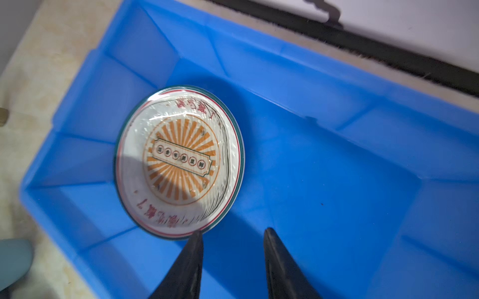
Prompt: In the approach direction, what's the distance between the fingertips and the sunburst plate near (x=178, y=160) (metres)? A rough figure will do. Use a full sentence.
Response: Moving straight along its axis, the tool tip reaches the level of the sunburst plate near (x=178, y=160) after 0.13 metres.

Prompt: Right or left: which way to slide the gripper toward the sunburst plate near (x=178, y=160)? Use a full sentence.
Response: Aligning the TCP with the sunburst plate near (x=178, y=160) requires a shift to the left.

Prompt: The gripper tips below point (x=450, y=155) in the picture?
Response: Yes.

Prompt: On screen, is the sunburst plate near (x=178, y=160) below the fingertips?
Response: No.

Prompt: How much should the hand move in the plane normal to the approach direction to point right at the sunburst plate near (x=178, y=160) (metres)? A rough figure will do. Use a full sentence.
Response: To line the gripper up with the sunburst plate near (x=178, y=160) in its own frame, it should move 0.07 metres left and 0.03 metres down.

